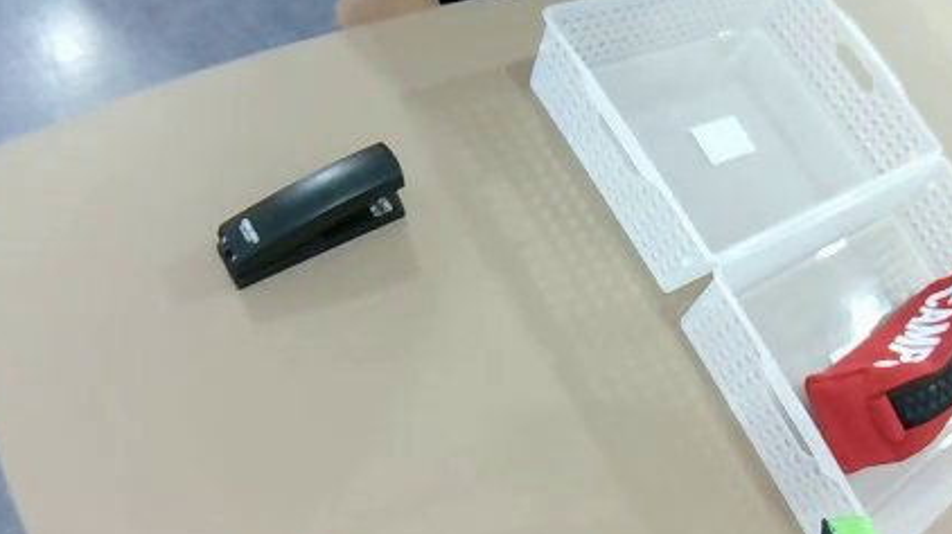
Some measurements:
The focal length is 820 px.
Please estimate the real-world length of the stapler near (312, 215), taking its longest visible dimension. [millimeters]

I'd guess 119 millimeters.

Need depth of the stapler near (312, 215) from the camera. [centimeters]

Around 46.1 centimeters.

